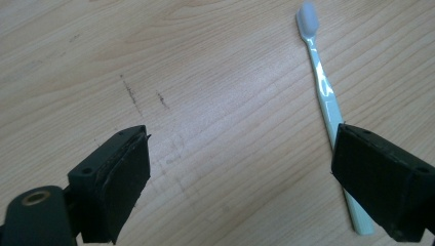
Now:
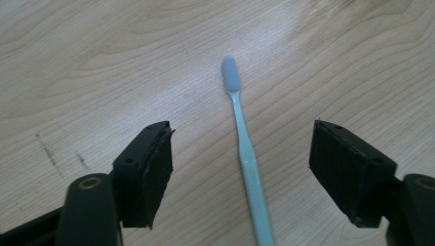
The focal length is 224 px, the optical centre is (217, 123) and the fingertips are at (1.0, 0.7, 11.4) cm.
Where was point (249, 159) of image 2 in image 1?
[328, 98]
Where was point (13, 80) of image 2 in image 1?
[105, 28]
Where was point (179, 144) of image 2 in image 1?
[255, 85]
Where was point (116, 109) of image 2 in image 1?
[198, 52]
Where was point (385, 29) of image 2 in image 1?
out of view
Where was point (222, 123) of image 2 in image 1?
[299, 65]
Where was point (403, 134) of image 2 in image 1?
out of view
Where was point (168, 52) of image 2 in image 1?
[247, 6]
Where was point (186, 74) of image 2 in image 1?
[263, 24]
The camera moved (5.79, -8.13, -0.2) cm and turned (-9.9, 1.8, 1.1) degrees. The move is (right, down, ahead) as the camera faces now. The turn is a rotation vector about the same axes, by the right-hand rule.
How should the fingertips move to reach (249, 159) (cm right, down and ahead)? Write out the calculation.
Same point in image 1: (328, 98)
Lens distortion: small
Corrected for the turn = (328, 98) rotated by (9.9, -1.8, -1.1) degrees = (322, 56)
Shift in y = 56 - 159 = -103 px
Pixels from centre = 56 - 123 = -67 px
Depth = (focal length * move down - pixels from centre * move ahead) / shift = (224 * (-8.13) - (-67) * (-0.2)) / (-103) = (-1821.12 - 13.4) / (-103) = -1834.52 / (-103) = 17.8 cm
Right of the camera = (x - centre x) * depth / focal length = (249 - 217) * 17.8 / 224 = 2.5 cm
Down from the camera = (y - centre y) * depth / focal length = (159 - 123) * 17.8 / 224 = 2.9 cm
From the fingertips = (right, down, depth) - fingertips = (2.5, 2.9, 17.8) - (1.0, 0.7, 11.4) = (1.5, 2.2, 6.4) cm
Between the fingers? no
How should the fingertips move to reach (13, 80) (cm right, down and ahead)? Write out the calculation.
Same point in image 1: (105, 28)
Lens distortion: small
Corrected for the turn = (105, 28) rotated by (9.9, -1.8, -1.1) degrees = (82, -21)
Shift in y = -21 - 80 = -101 px
Pixels from centre = -21 - 123 = -144 px
Depth = (focal length * move down - pixels from centre * move ahead) / shift = (224 * (-8.13) - (-144) * (-0.2)) / (-101) = (-1821.12 - 28.8) / (-101) = -1849.92 / (-101) = 18.3 cm
Right of the camera ~ -16.9 cm
Down from the camera ~ -3.5 cm
From the fingertips = (right, down, depth) - fingertips = (-16.9, -3.5, 18.3) - (1.0, 0.7, 11.4) = (-17.9, -4.2, 6.9) cm
Between the fingers? no
